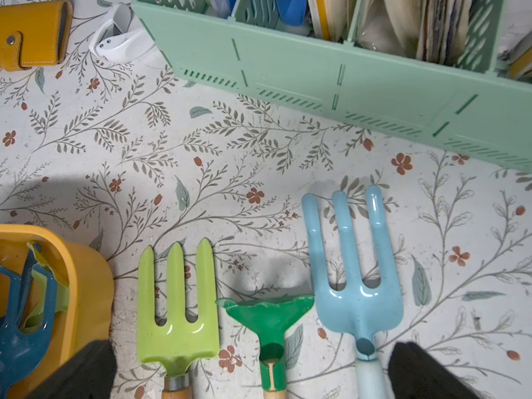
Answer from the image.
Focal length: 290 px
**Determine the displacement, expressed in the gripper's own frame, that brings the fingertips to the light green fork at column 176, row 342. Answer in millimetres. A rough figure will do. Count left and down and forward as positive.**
[68, 128, 103]

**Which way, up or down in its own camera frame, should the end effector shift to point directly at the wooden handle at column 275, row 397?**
down

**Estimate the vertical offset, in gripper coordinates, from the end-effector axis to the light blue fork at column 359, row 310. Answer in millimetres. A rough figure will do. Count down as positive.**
90

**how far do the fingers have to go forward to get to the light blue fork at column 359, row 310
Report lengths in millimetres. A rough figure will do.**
102

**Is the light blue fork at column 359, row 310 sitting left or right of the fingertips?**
right

